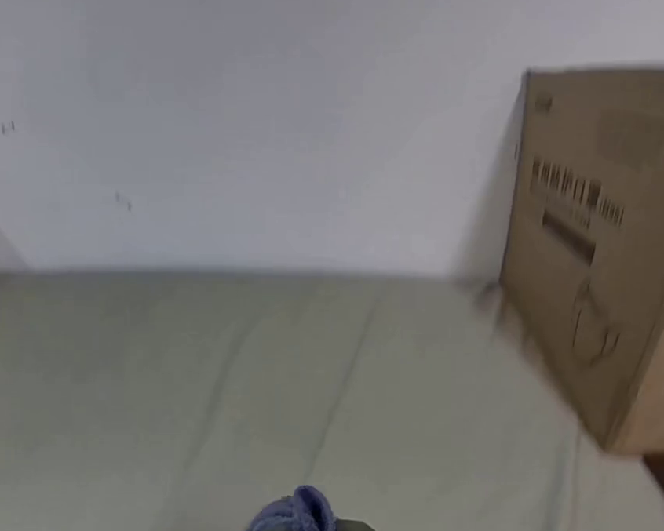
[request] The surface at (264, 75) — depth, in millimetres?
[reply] The camera is 916 millimetres from the surface at (264, 75).
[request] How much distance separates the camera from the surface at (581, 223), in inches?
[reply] About 25.8 inches.
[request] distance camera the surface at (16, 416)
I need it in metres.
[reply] Close to 0.517 metres.
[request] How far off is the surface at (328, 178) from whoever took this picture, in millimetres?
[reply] About 994 millimetres.
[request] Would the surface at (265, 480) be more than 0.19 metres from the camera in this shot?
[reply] yes
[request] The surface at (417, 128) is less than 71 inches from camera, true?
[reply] yes
